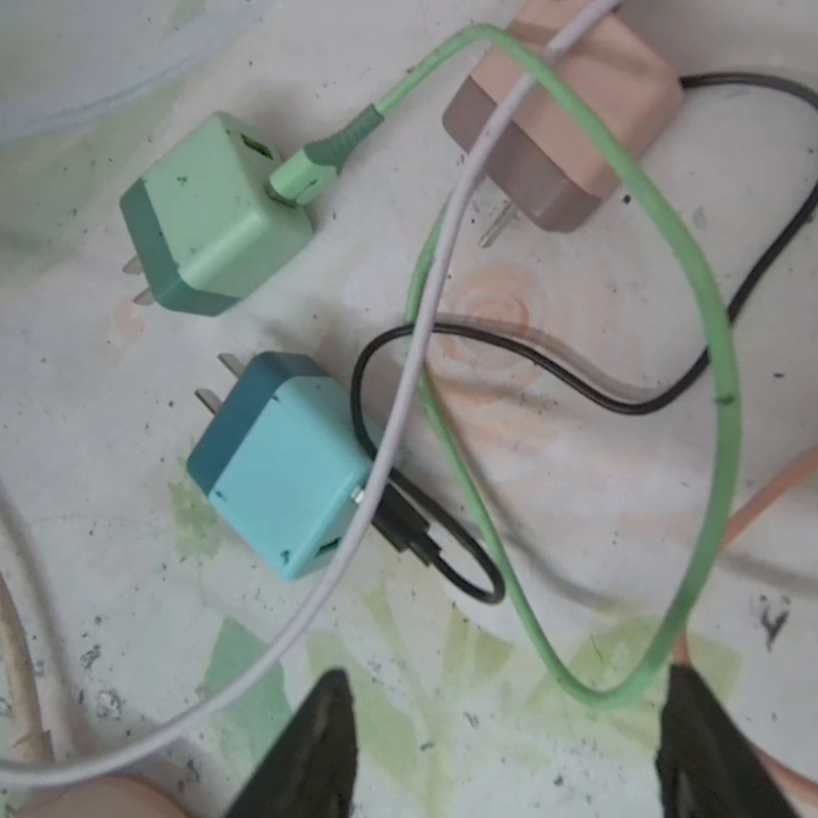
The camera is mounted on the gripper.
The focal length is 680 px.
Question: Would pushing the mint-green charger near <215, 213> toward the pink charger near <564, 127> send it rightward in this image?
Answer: yes

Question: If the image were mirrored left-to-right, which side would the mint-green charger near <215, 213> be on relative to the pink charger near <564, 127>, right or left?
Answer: right

